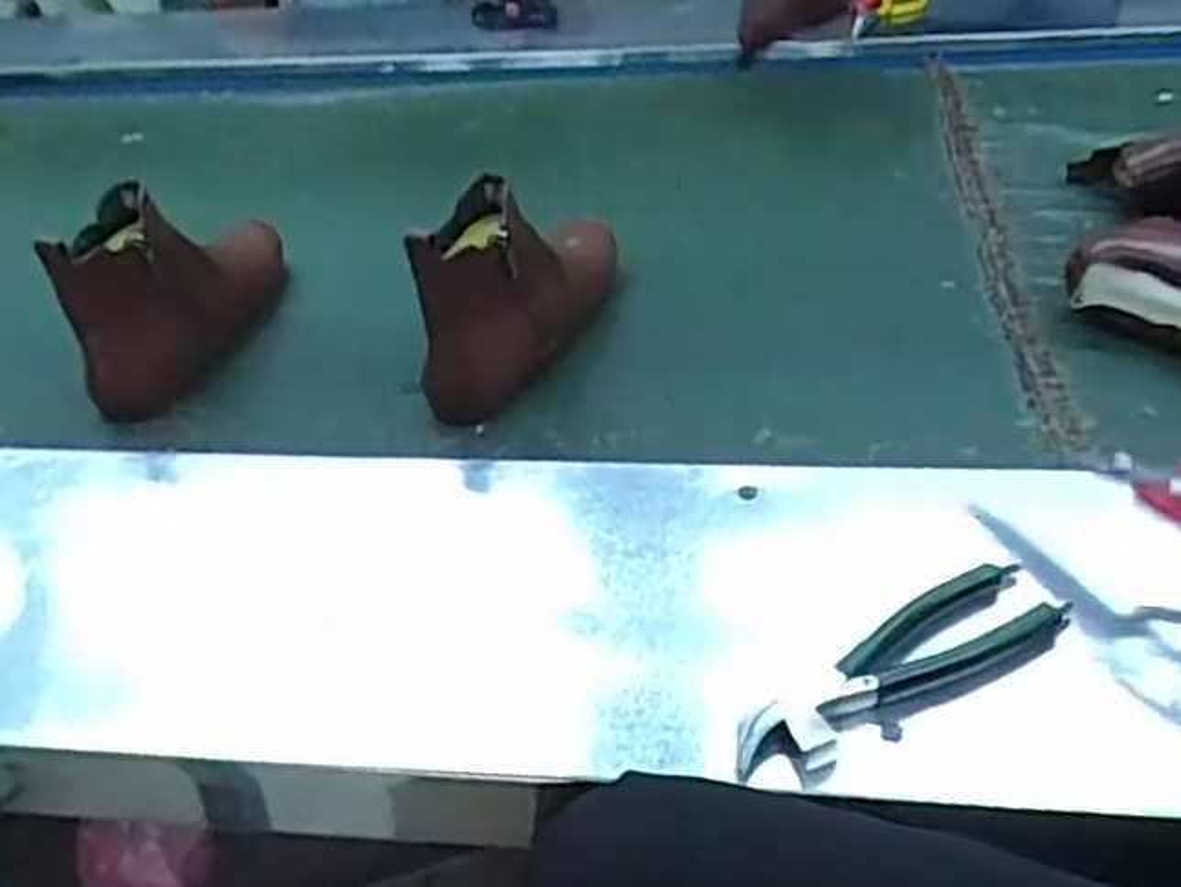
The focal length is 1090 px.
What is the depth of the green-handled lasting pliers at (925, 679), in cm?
53.1
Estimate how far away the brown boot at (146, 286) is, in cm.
84.8
